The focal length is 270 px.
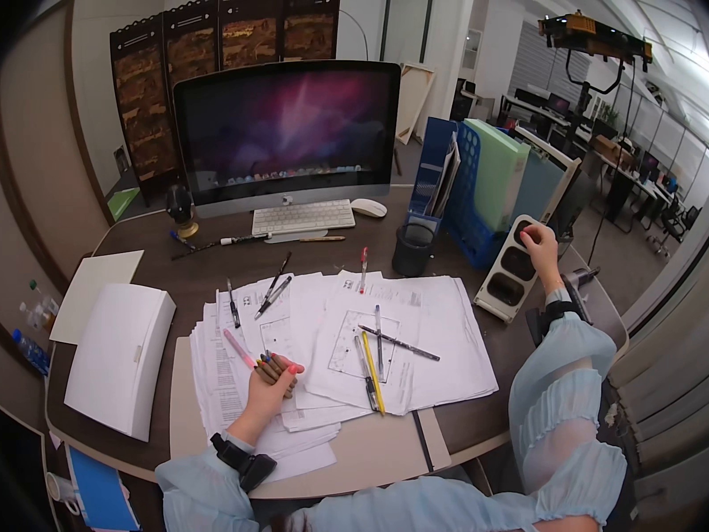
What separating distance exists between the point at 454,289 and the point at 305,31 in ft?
6.434

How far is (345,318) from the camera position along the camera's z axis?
527mm

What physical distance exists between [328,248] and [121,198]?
273.0 cm

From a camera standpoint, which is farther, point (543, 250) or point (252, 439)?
point (543, 250)

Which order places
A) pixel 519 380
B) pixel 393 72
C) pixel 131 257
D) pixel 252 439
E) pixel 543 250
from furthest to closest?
pixel 131 257 > pixel 393 72 > pixel 543 250 > pixel 519 380 > pixel 252 439

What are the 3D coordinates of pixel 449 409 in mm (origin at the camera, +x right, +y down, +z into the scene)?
(165, 256, 413)

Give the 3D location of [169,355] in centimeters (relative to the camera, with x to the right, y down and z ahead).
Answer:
(-37.2, 17.8, 43.2)

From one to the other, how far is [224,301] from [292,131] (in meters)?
0.410

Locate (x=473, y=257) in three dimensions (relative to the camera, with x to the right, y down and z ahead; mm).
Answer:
(321, -22, 684)

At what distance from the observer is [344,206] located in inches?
30.49

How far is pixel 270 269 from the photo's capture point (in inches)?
24.33

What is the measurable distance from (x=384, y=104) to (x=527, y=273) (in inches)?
20.02

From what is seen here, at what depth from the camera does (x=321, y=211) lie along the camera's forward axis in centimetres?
75.6

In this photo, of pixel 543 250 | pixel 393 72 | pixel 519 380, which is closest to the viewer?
pixel 519 380

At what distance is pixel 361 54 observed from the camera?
3.234 meters

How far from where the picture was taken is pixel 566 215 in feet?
1.877

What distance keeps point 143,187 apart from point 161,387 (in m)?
2.290

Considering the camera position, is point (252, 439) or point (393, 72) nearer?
point (252, 439)

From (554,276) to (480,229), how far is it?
265 mm

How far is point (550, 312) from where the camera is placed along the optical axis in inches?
14.56

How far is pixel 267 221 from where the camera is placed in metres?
0.718

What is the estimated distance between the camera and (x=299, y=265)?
632 mm
